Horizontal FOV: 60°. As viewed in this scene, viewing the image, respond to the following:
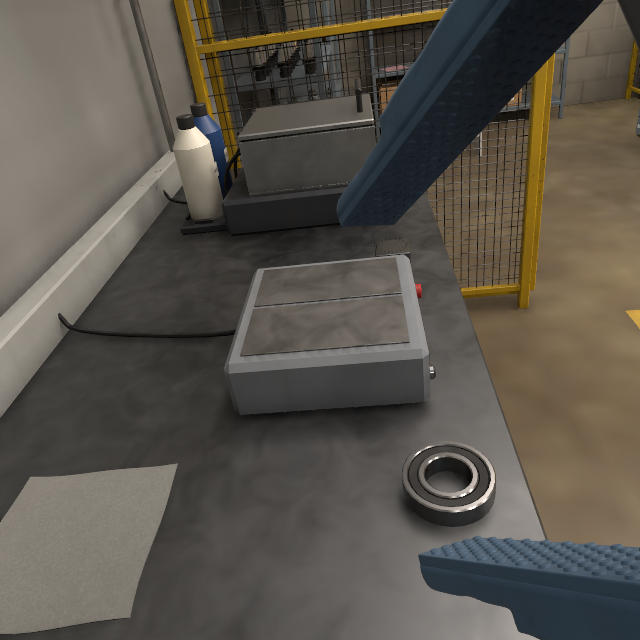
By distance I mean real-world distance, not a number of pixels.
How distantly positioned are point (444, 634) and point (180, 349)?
0.545 m

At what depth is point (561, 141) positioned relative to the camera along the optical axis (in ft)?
13.821

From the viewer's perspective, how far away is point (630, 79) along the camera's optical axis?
4905mm

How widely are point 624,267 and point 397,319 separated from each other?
2.278m

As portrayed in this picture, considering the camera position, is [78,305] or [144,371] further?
[78,305]

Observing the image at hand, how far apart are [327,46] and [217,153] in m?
2.371

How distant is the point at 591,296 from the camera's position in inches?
92.80

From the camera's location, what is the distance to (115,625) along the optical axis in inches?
18.65

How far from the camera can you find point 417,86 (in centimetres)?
15.3

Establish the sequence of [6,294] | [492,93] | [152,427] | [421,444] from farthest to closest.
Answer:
1. [6,294]
2. [152,427]
3. [421,444]
4. [492,93]

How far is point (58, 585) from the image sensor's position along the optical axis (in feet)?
1.684

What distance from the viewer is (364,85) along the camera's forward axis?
5.077 metres

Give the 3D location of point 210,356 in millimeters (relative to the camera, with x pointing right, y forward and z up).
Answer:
(-161, 805, -54)

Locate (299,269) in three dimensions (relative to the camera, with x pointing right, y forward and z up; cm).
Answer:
(-3.1, 82.1, 7.6)

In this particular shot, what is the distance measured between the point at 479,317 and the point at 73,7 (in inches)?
70.79

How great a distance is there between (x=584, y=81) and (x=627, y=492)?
461.9 cm

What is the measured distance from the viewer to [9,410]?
758 mm

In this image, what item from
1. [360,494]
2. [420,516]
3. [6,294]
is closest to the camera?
[420,516]

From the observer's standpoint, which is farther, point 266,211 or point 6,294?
point 266,211

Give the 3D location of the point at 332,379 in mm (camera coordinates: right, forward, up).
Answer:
(15, 638, -69)

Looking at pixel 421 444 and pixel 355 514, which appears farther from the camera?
pixel 421 444

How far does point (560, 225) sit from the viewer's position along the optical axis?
2.981 meters

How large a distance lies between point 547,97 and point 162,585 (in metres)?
2.016
